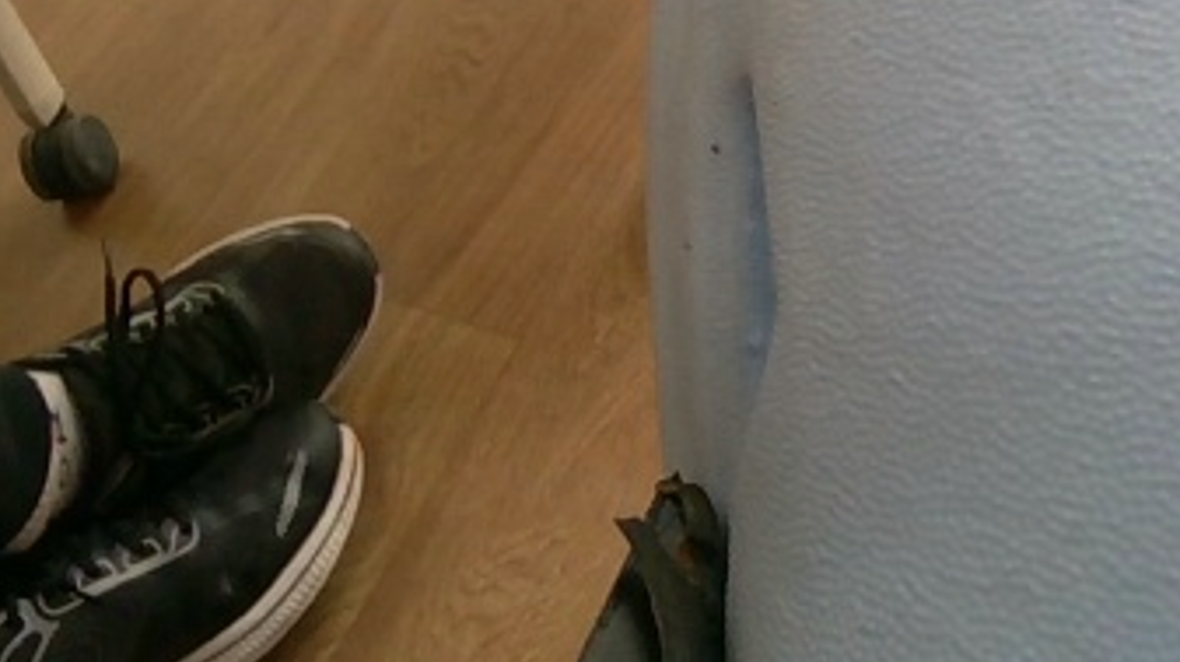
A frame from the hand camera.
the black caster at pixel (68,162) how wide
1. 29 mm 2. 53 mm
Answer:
2
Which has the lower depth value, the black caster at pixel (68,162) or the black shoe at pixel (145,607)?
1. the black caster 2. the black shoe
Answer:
2
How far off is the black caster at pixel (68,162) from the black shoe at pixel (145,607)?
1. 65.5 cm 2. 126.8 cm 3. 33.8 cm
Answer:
3
